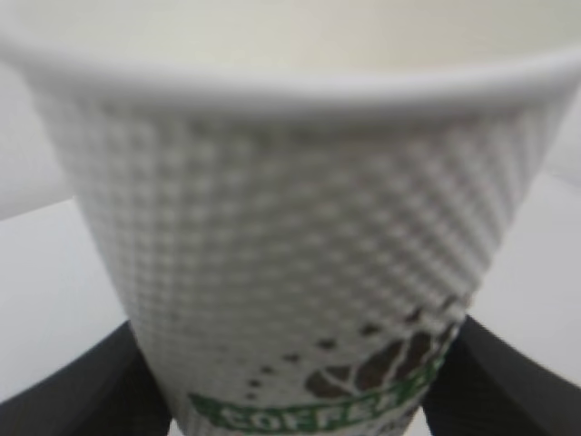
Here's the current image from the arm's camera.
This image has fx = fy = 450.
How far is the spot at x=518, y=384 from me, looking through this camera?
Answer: 7.4 cm.
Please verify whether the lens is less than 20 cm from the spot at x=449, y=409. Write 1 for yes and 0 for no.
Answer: 1
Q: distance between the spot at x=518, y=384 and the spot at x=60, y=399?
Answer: It comes to 7.4 cm.
